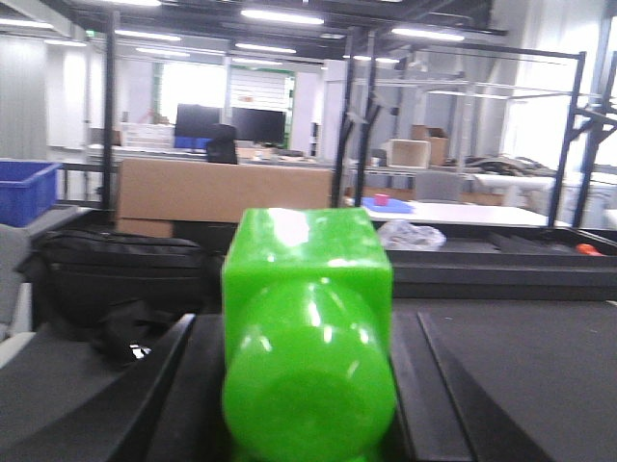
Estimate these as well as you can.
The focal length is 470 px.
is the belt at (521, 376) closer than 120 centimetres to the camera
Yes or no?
Yes.
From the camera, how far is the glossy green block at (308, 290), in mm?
87 millimetres.
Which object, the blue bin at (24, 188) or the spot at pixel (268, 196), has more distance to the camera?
The blue bin at (24, 188).
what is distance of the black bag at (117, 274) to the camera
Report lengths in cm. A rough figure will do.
80 centimetres.
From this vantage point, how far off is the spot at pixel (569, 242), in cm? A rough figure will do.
214 centimetres.
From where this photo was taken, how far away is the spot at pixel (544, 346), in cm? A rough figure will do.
89 centimetres.
